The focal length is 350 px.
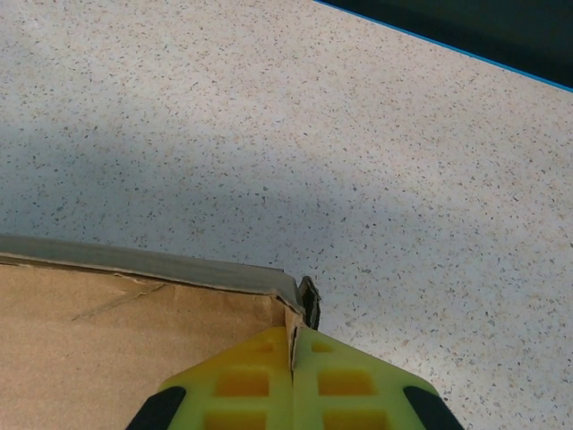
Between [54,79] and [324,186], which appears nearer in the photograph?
[324,186]

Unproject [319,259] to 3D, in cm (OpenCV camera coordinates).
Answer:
(2.5, 3.2, 28.0)

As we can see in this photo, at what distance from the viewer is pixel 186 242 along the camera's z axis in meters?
0.281

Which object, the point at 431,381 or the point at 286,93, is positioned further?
the point at 286,93

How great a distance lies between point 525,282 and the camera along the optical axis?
0.279 meters

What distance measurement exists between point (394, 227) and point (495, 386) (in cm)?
13.4

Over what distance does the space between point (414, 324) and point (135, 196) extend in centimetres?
24.7

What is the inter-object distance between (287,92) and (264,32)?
0.298 ft

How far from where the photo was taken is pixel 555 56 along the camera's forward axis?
372 mm

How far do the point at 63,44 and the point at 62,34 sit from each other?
0.051 feet

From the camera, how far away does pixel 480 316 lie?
0.266 meters

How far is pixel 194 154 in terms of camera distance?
0.315m

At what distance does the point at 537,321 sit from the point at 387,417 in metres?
0.278

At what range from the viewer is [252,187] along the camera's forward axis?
304 millimetres

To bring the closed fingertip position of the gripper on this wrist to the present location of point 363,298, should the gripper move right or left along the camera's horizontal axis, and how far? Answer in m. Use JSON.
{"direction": "right", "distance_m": 0.056}

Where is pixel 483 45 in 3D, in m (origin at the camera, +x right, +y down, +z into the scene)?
(0.223, -0.197, 0.394)

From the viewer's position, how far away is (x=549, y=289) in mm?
278

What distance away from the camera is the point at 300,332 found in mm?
88

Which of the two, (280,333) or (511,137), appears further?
(511,137)

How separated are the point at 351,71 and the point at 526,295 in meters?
0.265

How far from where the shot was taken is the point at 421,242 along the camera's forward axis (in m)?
0.290

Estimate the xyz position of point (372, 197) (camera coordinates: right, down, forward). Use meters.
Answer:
(0.073, -0.018, 0.306)

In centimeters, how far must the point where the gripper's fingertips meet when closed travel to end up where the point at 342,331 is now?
17.6

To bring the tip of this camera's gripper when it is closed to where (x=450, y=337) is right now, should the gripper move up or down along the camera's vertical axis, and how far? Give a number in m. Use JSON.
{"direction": "down", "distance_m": 0.054}

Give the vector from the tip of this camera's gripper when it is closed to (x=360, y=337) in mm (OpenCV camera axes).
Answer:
(52, 52, 163)

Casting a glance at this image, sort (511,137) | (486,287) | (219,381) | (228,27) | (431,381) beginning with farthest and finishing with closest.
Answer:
(228,27)
(511,137)
(486,287)
(431,381)
(219,381)

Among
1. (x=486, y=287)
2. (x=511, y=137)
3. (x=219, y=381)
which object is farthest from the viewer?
(x=511, y=137)
